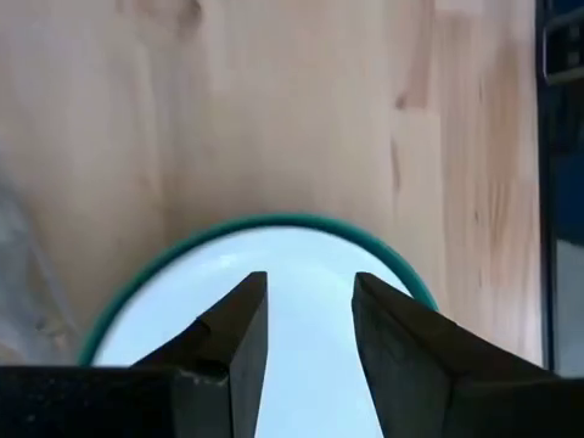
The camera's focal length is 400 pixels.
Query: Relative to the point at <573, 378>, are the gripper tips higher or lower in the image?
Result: higher
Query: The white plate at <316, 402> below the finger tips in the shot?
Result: yes
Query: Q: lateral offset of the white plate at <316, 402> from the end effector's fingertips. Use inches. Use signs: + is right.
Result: +1.2
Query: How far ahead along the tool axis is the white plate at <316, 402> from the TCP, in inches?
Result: 5.1
